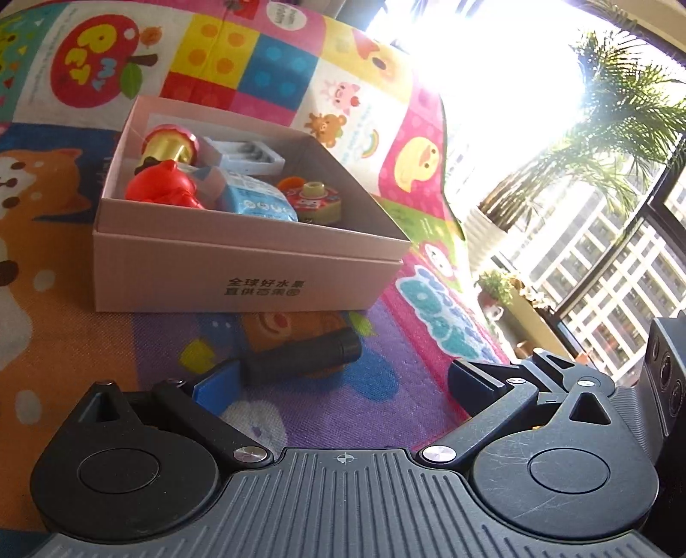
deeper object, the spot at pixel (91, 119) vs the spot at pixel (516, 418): the spot at pixel (91, 119)
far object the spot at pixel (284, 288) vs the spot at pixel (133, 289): the spot at pixel (284, 288)
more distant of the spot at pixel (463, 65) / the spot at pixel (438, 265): the spot at pixel (463, 65)
